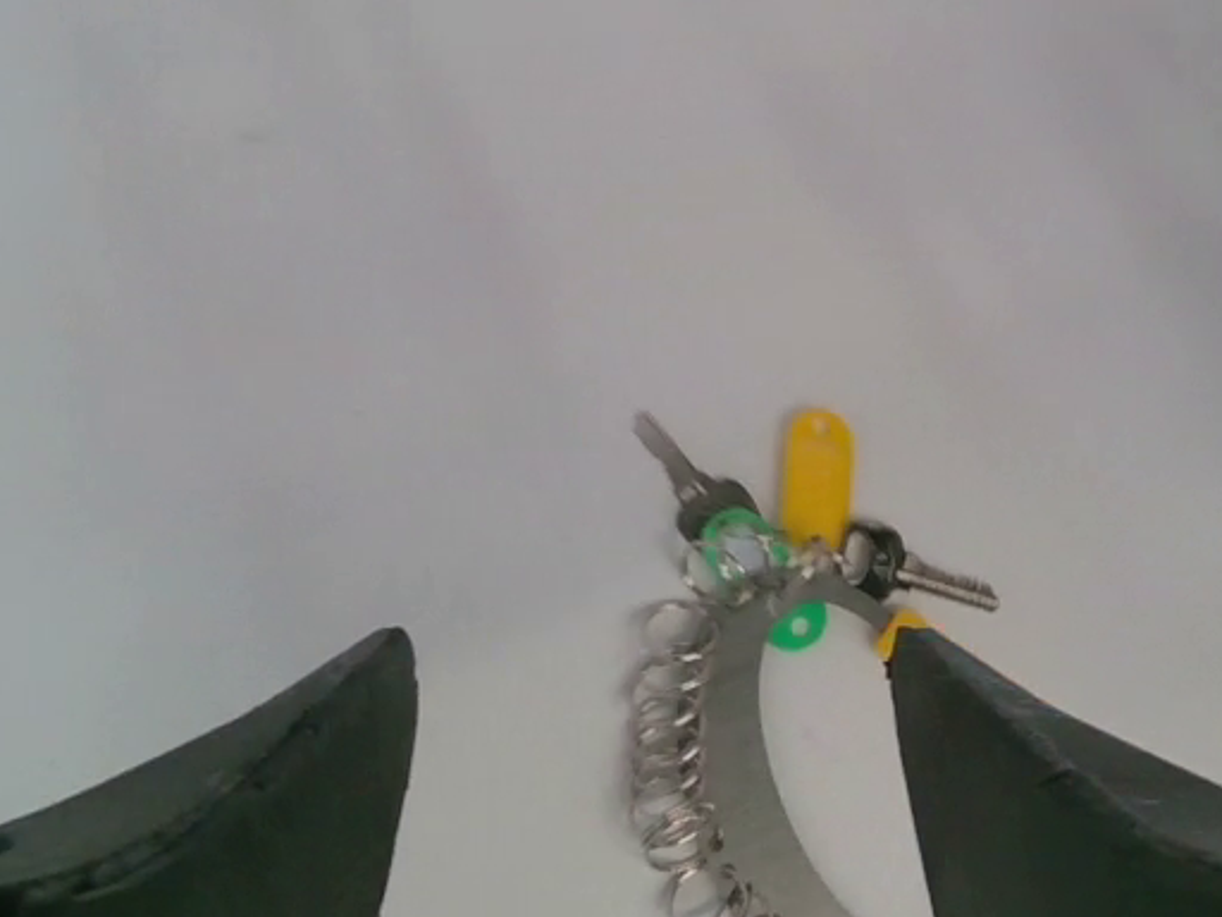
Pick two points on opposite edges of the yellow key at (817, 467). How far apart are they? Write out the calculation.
Real size ≈ 4.4 cm
Endpoints: (813, 539), (822, 408)
Apparent size = √((822 − 813)² + (539 − 408)²) = 131 px
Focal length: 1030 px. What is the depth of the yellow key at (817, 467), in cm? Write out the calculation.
Distance from the camera = focal length × real size ÷ apparent size = 1030 × 4.4 ÷ 131 = 34.6 cm
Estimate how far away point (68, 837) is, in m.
0.076
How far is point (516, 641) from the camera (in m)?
0.310
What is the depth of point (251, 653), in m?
0.305
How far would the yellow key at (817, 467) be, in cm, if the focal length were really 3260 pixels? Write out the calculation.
Distance from the camera = focal length × real size ÷ apparent size = 3260 × 4.4 ÷ 131 = 109.5 cm
